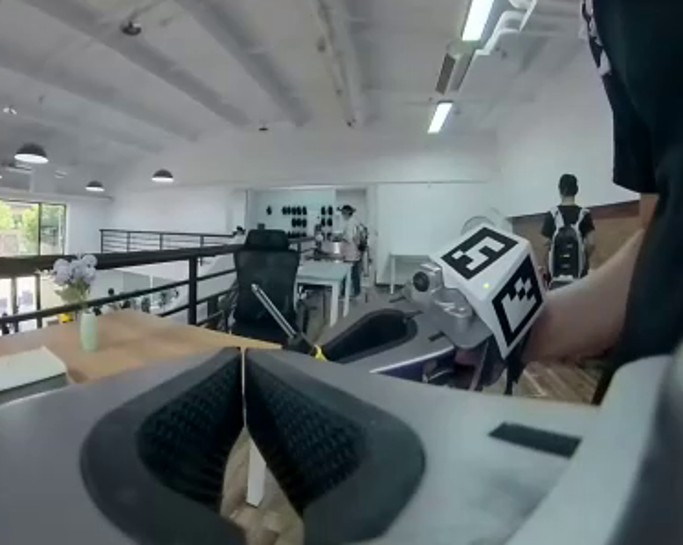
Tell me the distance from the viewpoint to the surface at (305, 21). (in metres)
approximately 2.444 metres
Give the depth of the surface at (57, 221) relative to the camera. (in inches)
approximately 151.4 inches
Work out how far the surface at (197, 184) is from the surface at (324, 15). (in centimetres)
approximately 448.7 centimetres
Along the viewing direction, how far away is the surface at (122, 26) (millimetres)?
approximately 1230 millimetres
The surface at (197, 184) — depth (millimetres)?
approximately 5320 millimetres
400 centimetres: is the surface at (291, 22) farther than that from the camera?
no
